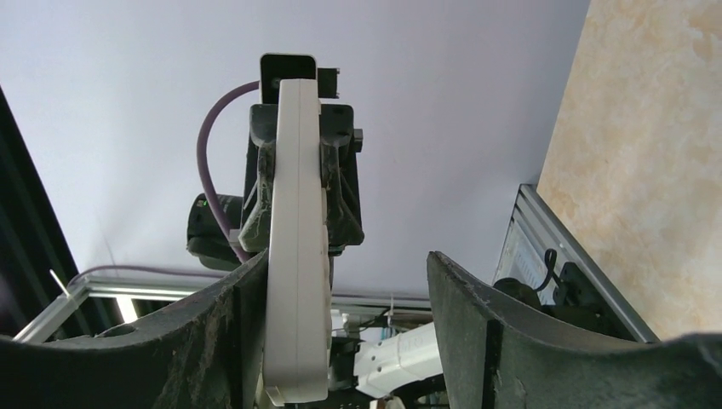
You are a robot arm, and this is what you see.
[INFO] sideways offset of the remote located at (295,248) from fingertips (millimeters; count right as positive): -19
